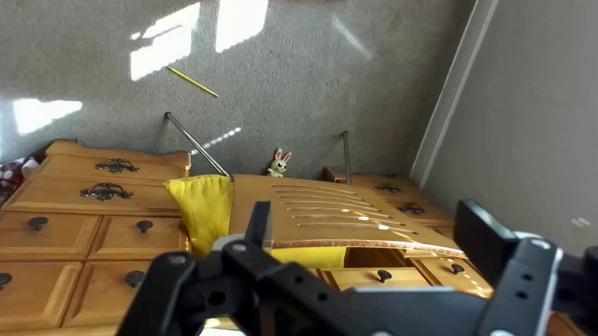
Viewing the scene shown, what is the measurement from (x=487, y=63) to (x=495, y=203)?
46.0cm

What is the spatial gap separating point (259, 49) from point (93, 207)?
64.2cm

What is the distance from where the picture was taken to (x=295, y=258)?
2.478ft

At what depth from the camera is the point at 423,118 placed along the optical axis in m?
1.332

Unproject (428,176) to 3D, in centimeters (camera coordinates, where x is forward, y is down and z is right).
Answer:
(135.1, 2.5, 49.9)

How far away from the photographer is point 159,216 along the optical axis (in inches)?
31.10

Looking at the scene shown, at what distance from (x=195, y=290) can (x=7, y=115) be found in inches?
46.78

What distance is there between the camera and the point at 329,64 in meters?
1.143

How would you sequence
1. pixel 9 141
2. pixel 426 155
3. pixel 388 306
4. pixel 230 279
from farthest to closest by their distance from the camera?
pixel 426 155 > pixel 9 141 > pixel 230 279 > pixel 388 306

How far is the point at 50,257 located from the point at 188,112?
1.972 feet

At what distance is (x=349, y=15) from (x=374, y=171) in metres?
0.593

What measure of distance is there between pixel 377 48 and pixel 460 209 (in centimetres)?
111.3

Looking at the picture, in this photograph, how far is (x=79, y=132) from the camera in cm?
103.7

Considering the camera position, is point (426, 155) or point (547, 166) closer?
point (547, 166)

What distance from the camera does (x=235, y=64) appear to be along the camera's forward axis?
1.067 metres

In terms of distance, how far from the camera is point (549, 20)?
94.9 centimetres

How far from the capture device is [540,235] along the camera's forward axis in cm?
93.0

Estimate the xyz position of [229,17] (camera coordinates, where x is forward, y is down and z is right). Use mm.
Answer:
(1008, -448, -211)

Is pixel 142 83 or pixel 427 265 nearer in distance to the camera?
pixel 427 265

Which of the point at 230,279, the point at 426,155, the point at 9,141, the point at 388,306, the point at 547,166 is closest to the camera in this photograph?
the point at 388,306

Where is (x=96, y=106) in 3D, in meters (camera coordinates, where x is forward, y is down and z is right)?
(1.020, -0.190, -0.610)

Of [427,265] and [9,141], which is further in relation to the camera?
[9,141]

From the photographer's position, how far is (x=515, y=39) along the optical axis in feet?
3.413
